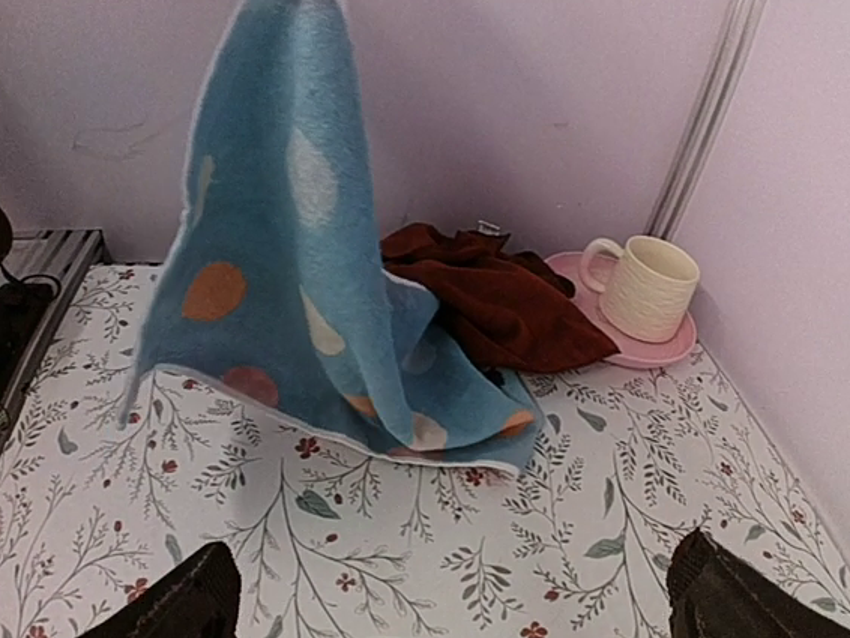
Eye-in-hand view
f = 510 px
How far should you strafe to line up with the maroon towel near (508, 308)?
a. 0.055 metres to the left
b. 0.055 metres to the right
b
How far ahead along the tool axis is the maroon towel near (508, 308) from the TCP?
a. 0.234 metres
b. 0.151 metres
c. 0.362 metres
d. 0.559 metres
c
